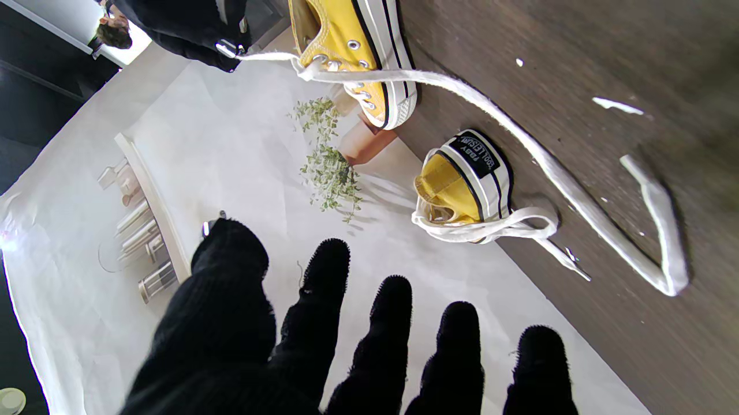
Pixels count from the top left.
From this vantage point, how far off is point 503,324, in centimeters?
48.1 centimeters
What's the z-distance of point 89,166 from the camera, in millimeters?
853 millimeters
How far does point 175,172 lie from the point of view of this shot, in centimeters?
75.9 centimeters
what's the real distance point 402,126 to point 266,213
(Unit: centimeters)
33.2 centimeters
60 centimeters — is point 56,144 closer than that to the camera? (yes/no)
no
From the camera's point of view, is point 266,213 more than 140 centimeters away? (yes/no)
no
